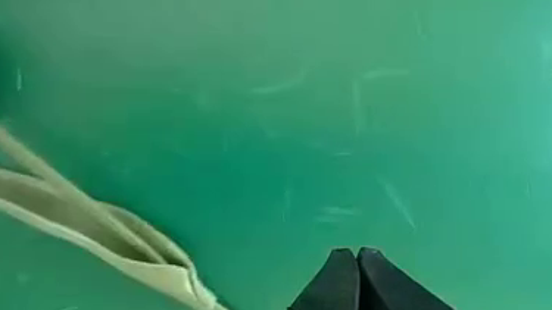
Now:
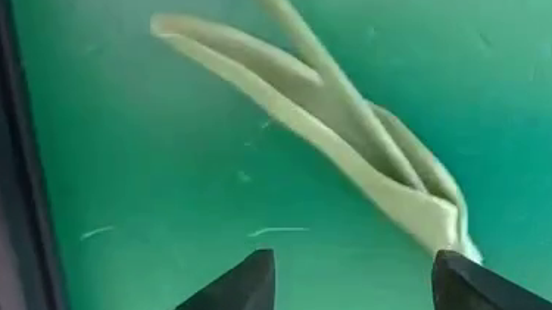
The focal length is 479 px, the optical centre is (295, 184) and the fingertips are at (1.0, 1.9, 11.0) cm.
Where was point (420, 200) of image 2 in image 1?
[161, 270]
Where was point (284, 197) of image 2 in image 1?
[61, 285]
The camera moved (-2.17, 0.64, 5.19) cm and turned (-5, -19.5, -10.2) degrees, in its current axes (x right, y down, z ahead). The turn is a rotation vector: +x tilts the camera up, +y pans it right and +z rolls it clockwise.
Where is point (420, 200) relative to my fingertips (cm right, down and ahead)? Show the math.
Match in image 1: (161, 270)
Lens distortion: small
Corrected for the turn = (161, 270) rotated by (5, 19.5, 10.2) degrees = (318, 215)
Parallax in x = 318 − 420 = -102 px
Pixels from centre = 318 − 295 = 23 px
Depth = (focal length × move right − pixels from centre × move ahead) / parallax = (479 × (-2.17) − 23 × 5.19) / (-102) = (-1039.43 − 119.37) / (-102) = -1158.8 / (-102) = 11.4 cm
Right of the camera = (x − centre x) × depth / focal length = (420 − 295) × 11.4 / 479 = 3.0 cm
Down from the camera = (y − centre y) × depth / focal length = (200 − 184) × 11.4 / 479 = 0.4 cm
From the fingertips = (right, down, depth) − fingertips = (3.0, 0.4, 11.4) − (1.0, 1.9, 11.0) = (2.0, -1.5, 0.4) cm
Between the fingers? maybe
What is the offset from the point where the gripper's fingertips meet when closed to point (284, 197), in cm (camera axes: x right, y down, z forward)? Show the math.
Match in image 1: (61, 285)
Lens distortion: small
Corrected for the turn = (61, 285) rotated by (5, 19.5, 10.2) degrees = (232, 210)
Parallax in x = 232 − 284 = -52 px
Pixels from centre = 232 − 295 = -63 px
Depth = (focal length × move right − pixels from centre × move ahead) / parallax = (479 × (-2.17) − (-63) × 5.19) / (-52) = (-1039.43 − (-326.97)) / (-52) = -712.46 / (-52) = 13.7 cm
Right of the camera = (x − centre x) × depth / focal length = (284 − 295) × 13.7 / 479 = -0.3 cm
Down from the camera = (y − centre y) × depth / focal length = (197 − 184) × 13.7 / 479 = 0.4 cm
From the fingertips = (right, down, depth) − fingertips = (-0.3, 0.4, 13.7) − (1.0, 1.9, 11.0) = (-1.3, -1.5, 2.7) cm
Between the fingers? no
